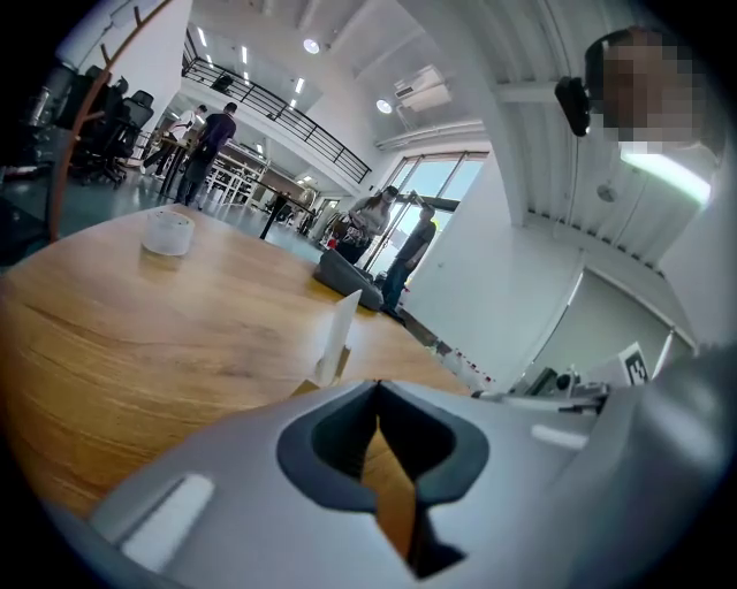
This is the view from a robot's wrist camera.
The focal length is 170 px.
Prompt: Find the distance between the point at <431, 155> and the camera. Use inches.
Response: 165.4 inches

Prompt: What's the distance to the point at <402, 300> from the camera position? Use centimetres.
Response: 326.5 centimetres

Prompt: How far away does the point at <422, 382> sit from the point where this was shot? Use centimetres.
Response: 38.7 centimetres

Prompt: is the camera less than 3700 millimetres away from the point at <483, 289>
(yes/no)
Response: Yes

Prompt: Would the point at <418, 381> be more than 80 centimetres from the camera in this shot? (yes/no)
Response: No

